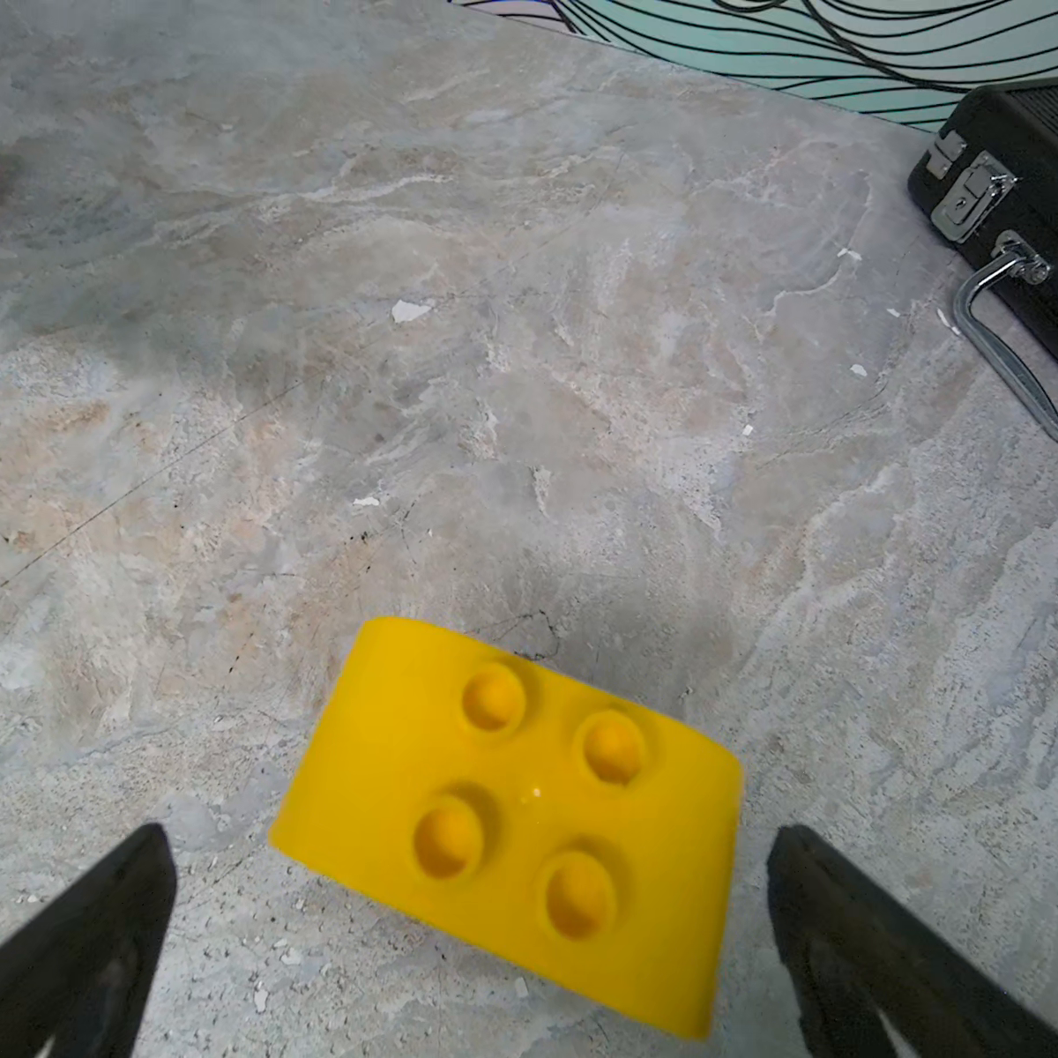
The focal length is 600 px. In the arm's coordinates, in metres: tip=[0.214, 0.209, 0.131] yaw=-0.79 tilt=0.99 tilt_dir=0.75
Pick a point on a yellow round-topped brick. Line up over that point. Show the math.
Yellow round-topped brick: at (509, 826)
Where the gripper would land: (468, 862)
Gap right in the picture ≈ 0.004 m
Gap up in the picture ≈ 0.002 m
Picture right, in the arm's axes = (cos(yaw), sin(yaw)) = (cos(-0.79), sin(-0.79)) = (0.704, -0.710)
Picture up, in the arm's axes = (-sin(yaw), cos(yaw)) = (0.710, 0.704)
Move = gap right × picture right + gap up × picture up = 0.004 × (0.704, -0.710) + 0.002 × (0.710, 0.704) = (0.004, -0.001) m
Goal = tip + move = (0.214, 0.209) + (0.004, -0.001) = (0.218, 0.208) m
Distance to move = √(0.004² + (-0.001)²) = 0.004 m
Lined up to begin with (within 0.02 m)? 0.004 < 0.02, so yes
